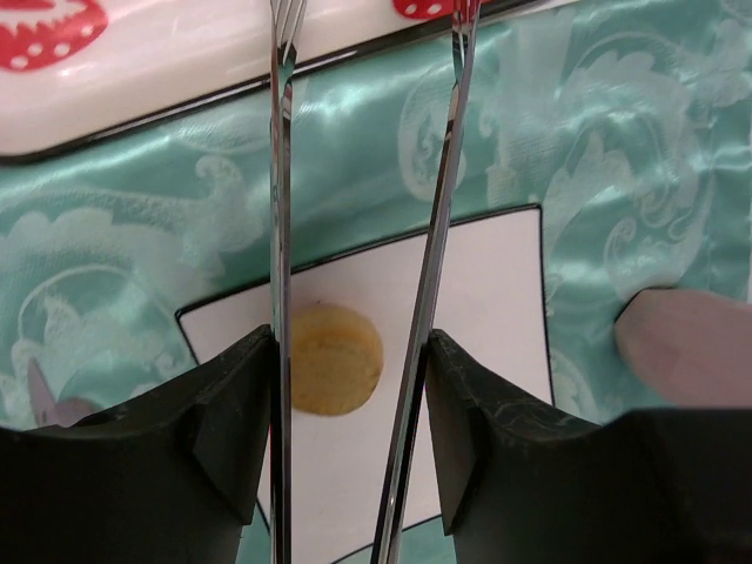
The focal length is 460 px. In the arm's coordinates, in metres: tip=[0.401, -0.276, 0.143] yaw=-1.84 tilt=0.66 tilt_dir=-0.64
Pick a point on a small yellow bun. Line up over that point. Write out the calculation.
Small yellow bun: pixel (337, 349)
Spot straight below the gripper: (302, 261)
Offset right in the picture: about 0.012 m
Offset up in the picture: about -0.040 m
Picture right, in the arm's axes = (cos(yaw), sin(yaw)) = (cos(-1.84), sin(-1.84)) = (-0.266, -0.964)
Picture up, in the arm's axes = (-sin(yaw), cos(yaw)) = (0.964, -0.266)
Move = offset right * picture right + offset up * picture up = 0.012 * (-0.266, -0.964) + (-0.040) * (0.964, -0.266) = (-0.042, -0.001) m
Target = tip + move = (0.401, -0.276) + (-0.042, -0.001) = (0.359, -0.277) m
Length of the move = sqrt((-0.042)^2 + (-0.001)^2) = 0.042 m
Lined up already (within 0.02 m)? 0.042 >= 0.02, so no
